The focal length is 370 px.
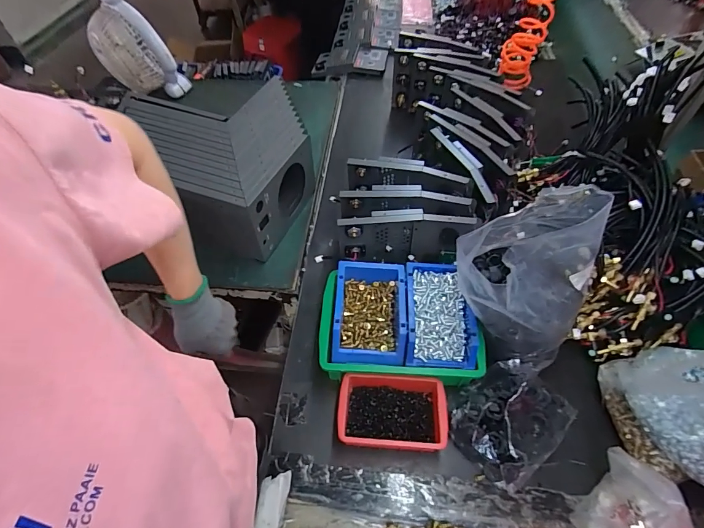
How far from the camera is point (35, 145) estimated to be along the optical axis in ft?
0.683

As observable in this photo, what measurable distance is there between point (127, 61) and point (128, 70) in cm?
2.4

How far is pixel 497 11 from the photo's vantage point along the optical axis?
4.183 ft

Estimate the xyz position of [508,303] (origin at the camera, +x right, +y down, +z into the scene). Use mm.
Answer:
(194, 49, 463)

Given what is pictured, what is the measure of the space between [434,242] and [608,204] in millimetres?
266

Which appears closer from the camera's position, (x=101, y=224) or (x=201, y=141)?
(x=101, y=224)

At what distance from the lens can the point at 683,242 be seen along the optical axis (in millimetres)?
614

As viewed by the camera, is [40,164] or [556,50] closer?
[40,164]

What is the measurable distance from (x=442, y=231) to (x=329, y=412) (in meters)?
0.352

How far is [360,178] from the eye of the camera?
2.392ft

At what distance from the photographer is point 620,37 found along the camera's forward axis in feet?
4.361

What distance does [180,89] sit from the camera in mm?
1174

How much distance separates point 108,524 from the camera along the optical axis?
0.677ft

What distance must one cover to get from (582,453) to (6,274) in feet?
2.254

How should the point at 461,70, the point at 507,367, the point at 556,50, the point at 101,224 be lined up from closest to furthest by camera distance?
the point at 101,224, the point at 507,367, the point at 461,70, the point at 556,50

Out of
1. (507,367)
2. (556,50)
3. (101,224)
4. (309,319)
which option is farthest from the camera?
(556,50)

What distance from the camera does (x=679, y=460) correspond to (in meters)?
0.483

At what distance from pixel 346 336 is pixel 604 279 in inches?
17.16

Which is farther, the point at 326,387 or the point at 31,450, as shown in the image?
the point at 326,387

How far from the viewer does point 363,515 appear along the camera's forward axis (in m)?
0.505

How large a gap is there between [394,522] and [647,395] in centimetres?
38.4

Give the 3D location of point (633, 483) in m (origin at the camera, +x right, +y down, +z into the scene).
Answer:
(0.336, 0.262, 0.444)

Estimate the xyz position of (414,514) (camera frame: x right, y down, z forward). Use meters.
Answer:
(0.084, 0.339, 0.505)
